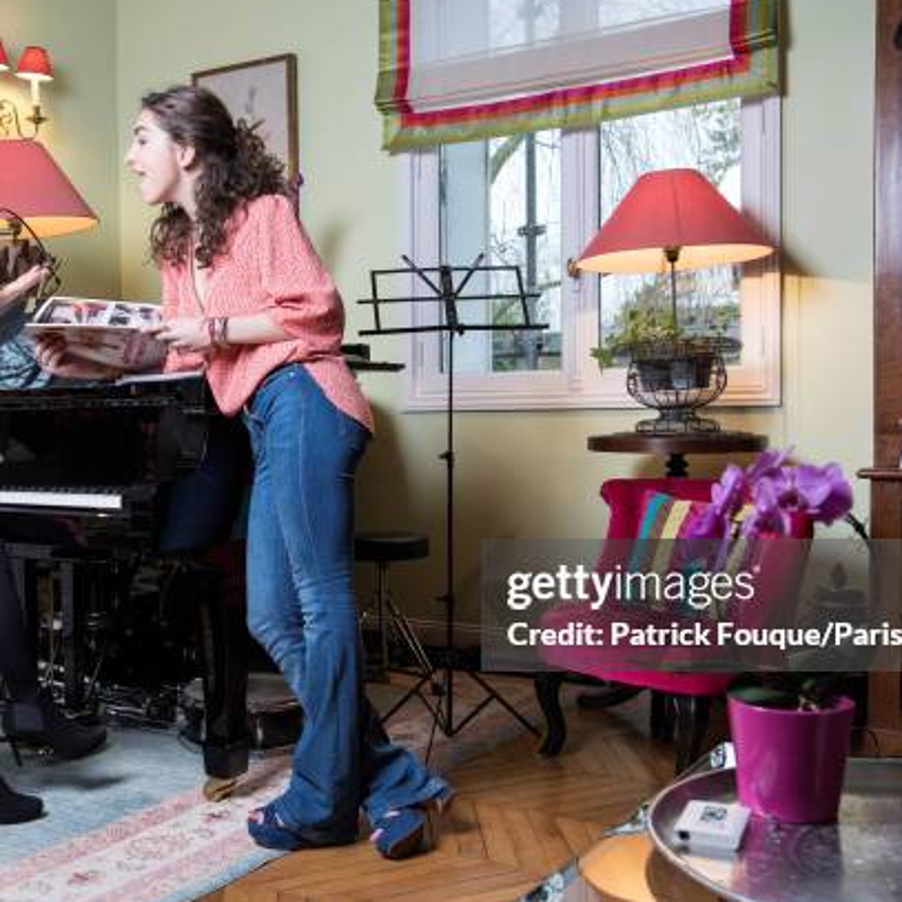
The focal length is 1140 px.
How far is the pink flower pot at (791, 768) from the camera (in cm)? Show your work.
Edge pixels: (791, 708), (791, 824)
Real size: about 12.2 cm
Size in the image = 824 - 708 = 116 px
Distance from the camera = focal length * real size / size in the image = 1140 * 12.2 / 116 = 119.9 cm
